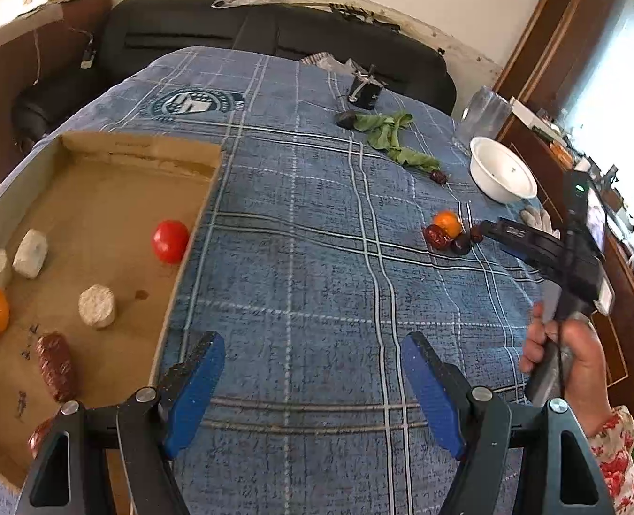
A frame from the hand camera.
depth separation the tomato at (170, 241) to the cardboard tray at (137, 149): 5 cm
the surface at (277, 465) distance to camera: 14 cm
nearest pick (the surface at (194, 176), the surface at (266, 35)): the surface at (194, 176)
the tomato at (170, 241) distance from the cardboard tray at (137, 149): 13 cm
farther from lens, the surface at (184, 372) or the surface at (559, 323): the surface at (559, 323)
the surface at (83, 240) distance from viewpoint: 18 cm
